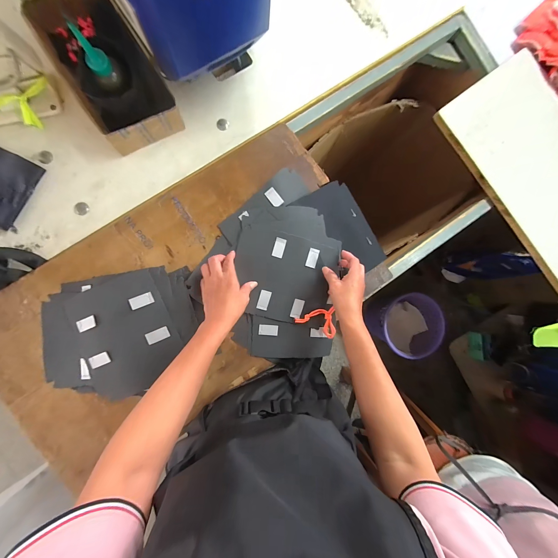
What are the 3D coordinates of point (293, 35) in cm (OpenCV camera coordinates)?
(3.2, -54.2, 52.3)

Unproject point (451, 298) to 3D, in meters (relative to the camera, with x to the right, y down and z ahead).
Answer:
(0.917, 0.104, 1.253)

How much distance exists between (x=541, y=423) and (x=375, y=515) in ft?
4.41

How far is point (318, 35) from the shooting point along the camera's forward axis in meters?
0.53

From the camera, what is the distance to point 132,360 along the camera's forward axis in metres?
0.41

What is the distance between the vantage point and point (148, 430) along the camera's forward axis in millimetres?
272

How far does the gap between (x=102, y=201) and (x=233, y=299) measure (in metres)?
0.33

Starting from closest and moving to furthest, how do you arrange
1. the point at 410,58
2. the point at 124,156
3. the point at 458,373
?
the point at 124,156, the point at 410,58, the point at 458,373

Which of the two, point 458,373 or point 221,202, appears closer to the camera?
point 221,202

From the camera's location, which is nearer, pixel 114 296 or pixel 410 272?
pixel 114 296

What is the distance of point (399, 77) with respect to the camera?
0.68 m

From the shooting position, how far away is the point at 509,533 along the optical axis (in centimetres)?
47.3

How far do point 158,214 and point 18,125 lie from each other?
1.008ft

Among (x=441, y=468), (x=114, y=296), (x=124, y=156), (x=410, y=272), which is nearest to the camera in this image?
(x=114, y=296)

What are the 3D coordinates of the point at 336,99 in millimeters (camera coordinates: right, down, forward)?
(124, -388, 510)

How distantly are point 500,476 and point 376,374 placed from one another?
1.991 ft

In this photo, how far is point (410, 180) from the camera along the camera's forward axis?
0.86 m

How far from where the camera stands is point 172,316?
430mm

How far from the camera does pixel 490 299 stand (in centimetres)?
129.4

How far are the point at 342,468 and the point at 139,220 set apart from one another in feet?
1.60

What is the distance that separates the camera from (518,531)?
0.47m

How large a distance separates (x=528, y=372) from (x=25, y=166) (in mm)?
1808

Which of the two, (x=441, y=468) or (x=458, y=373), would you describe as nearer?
(x=441, y=468)
